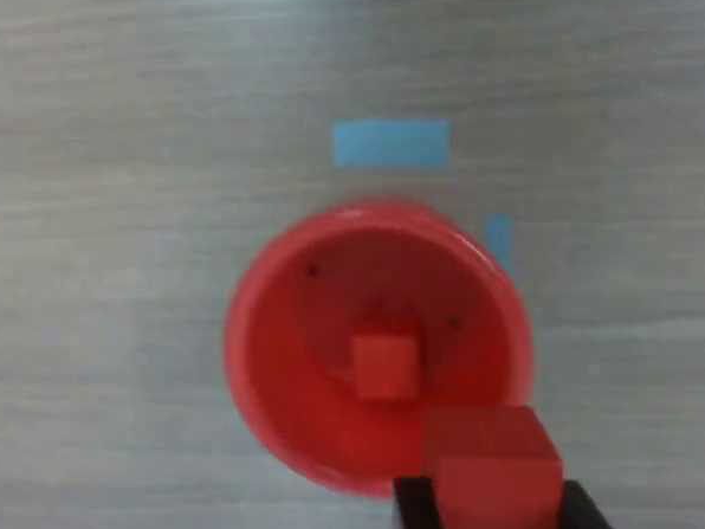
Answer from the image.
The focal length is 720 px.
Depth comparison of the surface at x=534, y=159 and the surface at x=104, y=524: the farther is the surface at x=104, y=524.
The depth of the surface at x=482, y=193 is 28.0 cm.
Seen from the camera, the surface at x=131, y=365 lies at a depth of 31.2 cm.
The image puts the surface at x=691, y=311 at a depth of 28.5 cm.
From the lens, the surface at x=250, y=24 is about 27.2 cm away.
